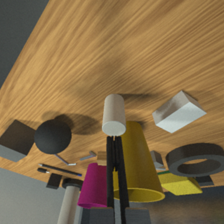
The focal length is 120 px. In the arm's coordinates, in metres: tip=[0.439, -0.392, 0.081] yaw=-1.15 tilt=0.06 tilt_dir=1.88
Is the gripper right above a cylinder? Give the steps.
Cylinder: at (114, 115)
Where the gripper would land: (113, 129)
Offset right in the picture ≈ 0.000 m
Offset up in the picture ≈ 0.014 m
Picture right, in the arm's axes = (cos(yaw), sin(yaw)) = (cos(-1.15), sin(-1.15)) = (0.408, -0.913)
Picture up, in the arm's axes = (-sin(yaw), cos(yaw)) = (0.913, 0.408)
Move = offset right × picture right + offset up × picture up = 0.000 × (0.408, -0.913) + 0.014 × (0.913, 0.408) = (0.013, 0.006) m
Goal = tip + move = (0.439, -0.392) + (0.013, 0.006) = (0.452, -0.386) m
Distance to move = √(0.013² + 0.006²) = 0.014 m
Lined up (within 0.02 m)? 0.014 < 0.02, so yes
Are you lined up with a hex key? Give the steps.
Hex key: at (89, 155)
Where the gripper would land: (113, 129)
Offset right in the picture ≈ -0.050 m
Offset up in the picture ≈ -0.169 m
Picture right, in the arm's axes = (cos(yaw), sin(yaw)) = (cos(-1.15), sin(-1.15)) = (0.408, -0.913)
Picture up, in the arm's axes = (-sin(yaw), cos(yaw)) = (0.913, 0.408)
Move = offset right × picture right + offset up × picture up = -0.050 × (0.408, -0.913) + (-0.169) × (0.913, 0.408) = (-0.175, -0.023) m
Goal = tip + move = (0.439, -0.392) + (-0.175, -0.023) = (0.264, -0.415) m
Distance to move = √((-0.175)² + (-0.023)²) = 0.177 m
Lined up (within 0.02 m)? 0.177 ≥ 0.02, so no
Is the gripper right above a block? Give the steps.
Block: at (178, 112)
Where the gripper would land: (113, 129)
Offset right in the picture ≈ 0.080 m
Offset up in the picture ≈ 0.005 m
Picture right, in the arm's axes = (cos(yaw), sin(yaw)) = (cos(-1.15), sin(-1.15)) = (0.408, -0.913)
Picture up, in the arm's axes = (-sin(yaw), cos(yaw)) = (0.913, 0.408)
Move = offset right × picture right + offset up × picture up = 0.080 × (0.408, -0.913) + 0.005 × (0.913, 0.408) = (0.037, -0.071) m
Goal = tip + move = (0.439, -0.392) + (0.037, -0.071) = (0.476, -0.463) m
Distance to move = √(0.037² + (-0.071)²) = 0.080 m
Lined up (within 0.02 m)? 0.080 ≥ 0.02, so no
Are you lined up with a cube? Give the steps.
Cube: at (157, 158)
Where the gripper would land: (113, 129)
Offset right in the picture ≈ 0.097 m
Offset up in the picture ≈ -0.131 m
Picture right, in the arm's axes = (cos(yaw), sin(yaw)) = (cos(-1.15), sin(-1.15)) = (0.408, -0.913)
Picture up, in the arm's axes = (-sin(yaw), cos(yaw)) = (0.913, 0.408)
Move = offset right × picture right + offset up × picture up = 0.097 × (0.408, -0.913) + (-0.131) × (0.913, 0.408) = (-0.080, -0.142) m
Goal = tip + move = (0.439, -0.392) + (-0.080, -0.142) = (0.359, -0.534) m
Distance to move = √((-0.080)² + (-0.142)²) = 0.163 m
Lined up (within 0.02 m)? 0.163 ≥ 0.02, so no
